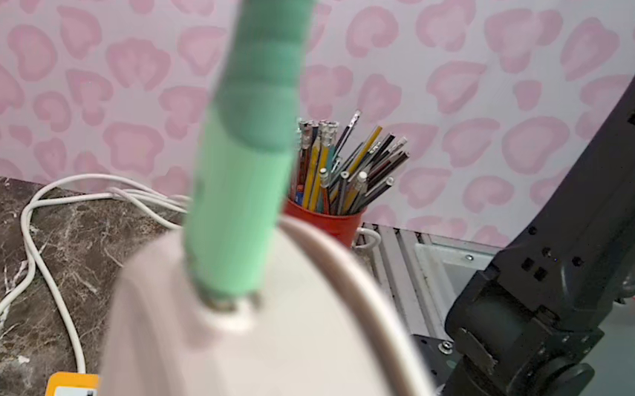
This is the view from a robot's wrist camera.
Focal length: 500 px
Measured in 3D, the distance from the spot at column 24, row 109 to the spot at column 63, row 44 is 0.115 metres.
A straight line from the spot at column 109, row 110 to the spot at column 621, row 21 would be 0.609 metres long.
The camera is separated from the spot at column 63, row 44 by 0.626 metres.
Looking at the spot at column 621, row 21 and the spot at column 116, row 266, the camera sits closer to the spot at column 116, row 266.
